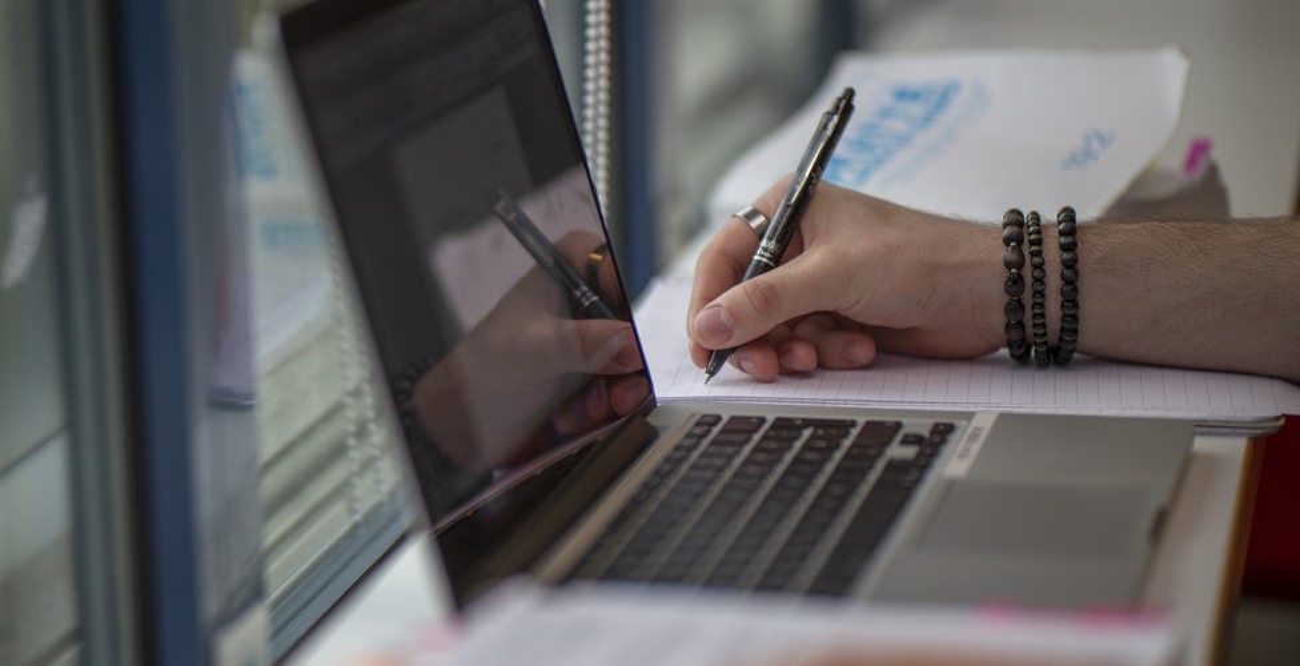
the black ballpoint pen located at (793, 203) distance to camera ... 39.4 inches
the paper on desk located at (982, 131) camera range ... 50.2 inches
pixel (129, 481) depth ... 41.0 inches
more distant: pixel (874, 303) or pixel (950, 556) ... pixel (874, 303)
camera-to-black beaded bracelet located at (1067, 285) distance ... 38.2 inches
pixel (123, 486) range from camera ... 40.9 inches
